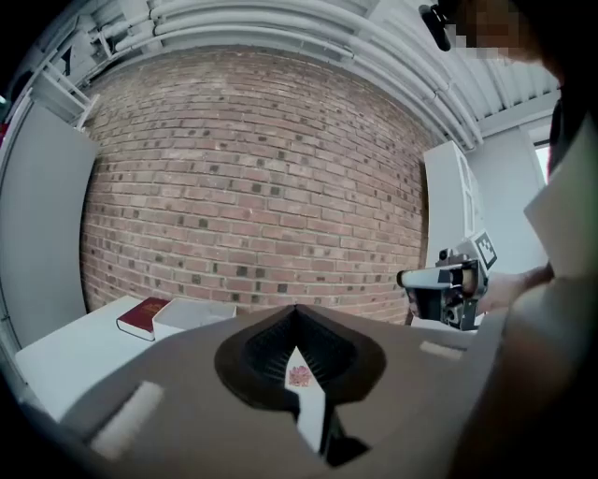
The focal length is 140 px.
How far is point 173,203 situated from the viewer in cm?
47.3

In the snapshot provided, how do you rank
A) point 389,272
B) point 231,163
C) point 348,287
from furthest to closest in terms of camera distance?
point 389,272 → point 348,287 → point 231,163

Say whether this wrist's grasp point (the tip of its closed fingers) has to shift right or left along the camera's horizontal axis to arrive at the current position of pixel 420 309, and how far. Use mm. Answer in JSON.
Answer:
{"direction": "right", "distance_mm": 184}

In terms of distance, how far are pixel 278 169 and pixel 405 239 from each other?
0.862 m

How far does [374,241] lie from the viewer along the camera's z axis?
711 mm

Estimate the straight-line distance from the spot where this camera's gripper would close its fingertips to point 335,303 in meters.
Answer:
0.642

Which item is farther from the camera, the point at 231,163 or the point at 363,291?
the point at 363,291

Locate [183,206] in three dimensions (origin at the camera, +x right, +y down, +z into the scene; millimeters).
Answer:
(-468, -130, 486)

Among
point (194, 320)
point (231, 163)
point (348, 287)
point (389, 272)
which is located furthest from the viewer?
point (389, 272)

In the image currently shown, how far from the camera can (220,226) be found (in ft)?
1.731

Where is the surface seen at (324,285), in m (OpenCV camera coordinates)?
(0.134, 0.229, 0.639)

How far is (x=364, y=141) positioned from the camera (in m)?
0.702

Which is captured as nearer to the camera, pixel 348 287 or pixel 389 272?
pixel 348 287

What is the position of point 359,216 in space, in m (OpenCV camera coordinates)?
(0.323, -0.108, 0.684)

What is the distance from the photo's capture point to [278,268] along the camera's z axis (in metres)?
0.587

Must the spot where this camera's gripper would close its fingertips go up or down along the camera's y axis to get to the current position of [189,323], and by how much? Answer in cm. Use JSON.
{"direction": "down", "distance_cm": 21.1}

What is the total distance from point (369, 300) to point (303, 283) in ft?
1.401

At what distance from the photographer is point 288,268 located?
597mm

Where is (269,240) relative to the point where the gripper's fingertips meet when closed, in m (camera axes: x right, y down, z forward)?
(-0.119, -0.039, 0.467)

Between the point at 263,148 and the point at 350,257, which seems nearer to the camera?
the point at 263,148

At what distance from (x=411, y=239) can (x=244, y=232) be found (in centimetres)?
102.4

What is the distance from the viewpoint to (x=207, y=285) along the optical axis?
513mm

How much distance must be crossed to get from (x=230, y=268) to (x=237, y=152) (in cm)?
49.6

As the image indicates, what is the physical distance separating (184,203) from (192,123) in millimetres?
408

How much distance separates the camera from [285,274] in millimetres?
594

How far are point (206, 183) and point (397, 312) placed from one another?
4.369 ft

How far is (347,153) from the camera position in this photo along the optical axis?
0.668 m
